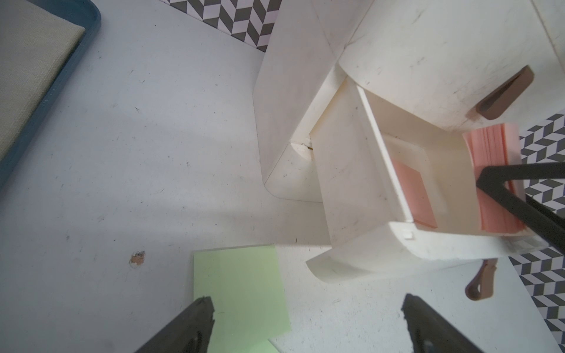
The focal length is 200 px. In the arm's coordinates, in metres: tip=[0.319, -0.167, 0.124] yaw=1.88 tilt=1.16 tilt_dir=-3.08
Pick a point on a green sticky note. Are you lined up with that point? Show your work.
Green sticky note: pixel (238, 293)
Spot straight below the gripper: (238, 317)
Gap right in the image ≈ -0.003 m
Gap up in the image ≈ 0.018 m
Image right, in the arm's axes = (cos(yaw), sin(yaw)) = (cos(1.88), sin(1.88)) = (-0.304, 0.953)
Image up, in the arm's axes = (-sin(yaw), cos(yaw)) = (-0.953, -0.304)
Move = gap right × image right + gap up × image up = -0.003 × (-0.304, 0.953) + 0.018 × (-0.953, -0.304) = (-0.016, -0.008) m
Goal = tip + move = (0.319, -0.167) + (-0.016, -0.008) = (0.303, -0.175) m
Distance to move = √((-0.016)² + (-0.008)²) = 0.018 m
Lined up (within 0.02 m)? 0.018 < 0.02, so yes
